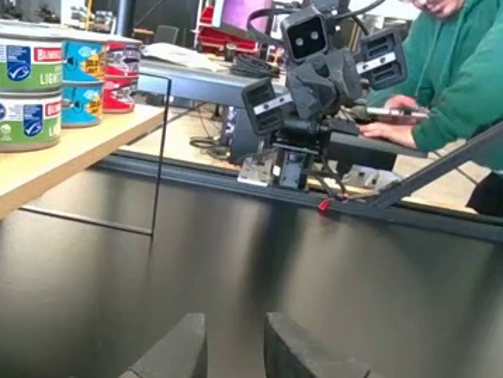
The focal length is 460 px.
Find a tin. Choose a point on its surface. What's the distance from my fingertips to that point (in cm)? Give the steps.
Where the fingertips would meet: at (237, 331), depth ≈ 11.0 cm
Tin: at (14, 120), depth ≈ 26.1 cm
Forward = object depth − fingertip depth = 26.1 − 11.0 = 15.1 cm
Right of the fingertips ≈ -11.4 cm
Down from the fingertips ≈ -9.5 cm
Distance = √(forward² + right² + down²) = √(15.1² + (-11.4)² + (-9.5)²) = 21.2 cm
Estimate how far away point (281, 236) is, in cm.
63.2
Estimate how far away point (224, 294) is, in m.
0.470
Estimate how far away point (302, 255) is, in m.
0.586
